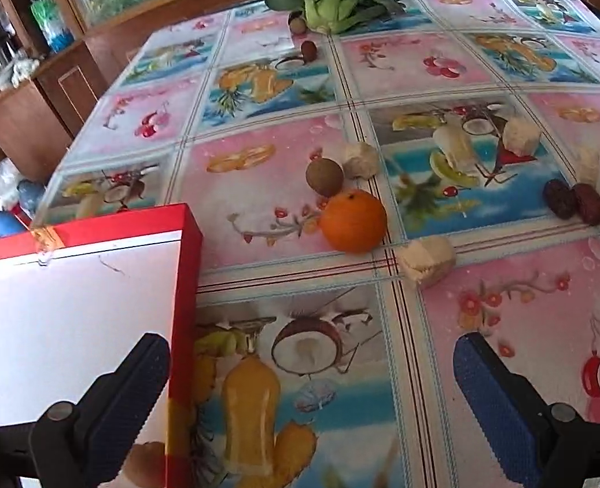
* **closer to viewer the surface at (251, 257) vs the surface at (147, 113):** The surface at (251, 257).
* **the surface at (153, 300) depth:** 193 mm.
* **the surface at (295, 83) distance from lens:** 311 mm.
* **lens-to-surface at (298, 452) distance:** 135 mm.
